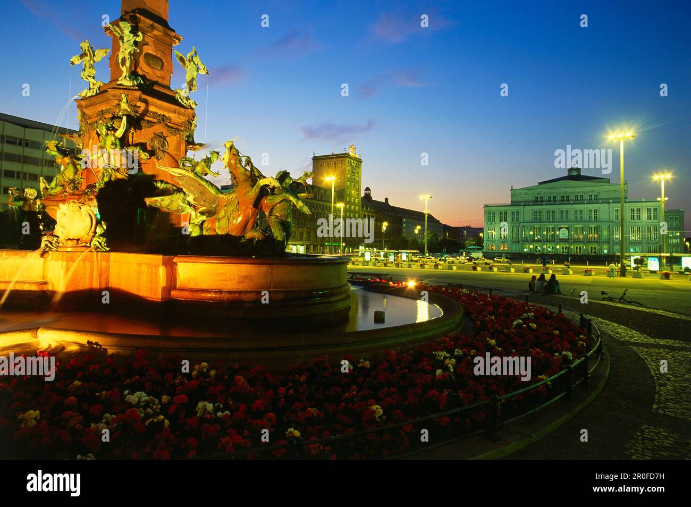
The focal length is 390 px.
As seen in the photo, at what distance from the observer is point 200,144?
15.0 metres

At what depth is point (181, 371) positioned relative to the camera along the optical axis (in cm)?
523

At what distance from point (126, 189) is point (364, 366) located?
28.7 feet

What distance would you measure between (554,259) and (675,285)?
2163 inches

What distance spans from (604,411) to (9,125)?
8421 centimetres

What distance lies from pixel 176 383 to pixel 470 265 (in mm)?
49363

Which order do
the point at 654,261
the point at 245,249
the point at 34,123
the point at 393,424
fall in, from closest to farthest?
the point at 393,424 → the point at 245,249 → the point at 654,261 → the point at 34,123

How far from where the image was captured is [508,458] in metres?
4.43

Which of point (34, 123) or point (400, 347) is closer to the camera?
point (400, 347)

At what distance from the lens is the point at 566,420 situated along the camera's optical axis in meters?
5.51

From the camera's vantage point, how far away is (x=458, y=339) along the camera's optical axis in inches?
287

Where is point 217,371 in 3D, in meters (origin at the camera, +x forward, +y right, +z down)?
(5.18, -1.70, 1.57)

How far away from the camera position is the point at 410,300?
1245cm

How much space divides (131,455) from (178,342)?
6.96 feet

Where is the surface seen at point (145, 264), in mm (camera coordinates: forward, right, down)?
(8461, -4327, 247)

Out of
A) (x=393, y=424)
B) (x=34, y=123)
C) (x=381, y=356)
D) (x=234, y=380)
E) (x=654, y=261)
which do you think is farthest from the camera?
(x=34, y=123)

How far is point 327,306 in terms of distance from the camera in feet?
29.3

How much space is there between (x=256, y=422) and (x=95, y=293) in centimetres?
691

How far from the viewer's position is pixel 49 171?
66.4m

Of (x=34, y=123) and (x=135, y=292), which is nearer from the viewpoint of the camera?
(x=135, y=292)

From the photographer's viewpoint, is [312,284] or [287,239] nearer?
[312,284]

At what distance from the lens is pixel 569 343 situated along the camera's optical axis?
26.6 ft

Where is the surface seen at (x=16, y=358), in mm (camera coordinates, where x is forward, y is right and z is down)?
(5340, -4494, 1433)
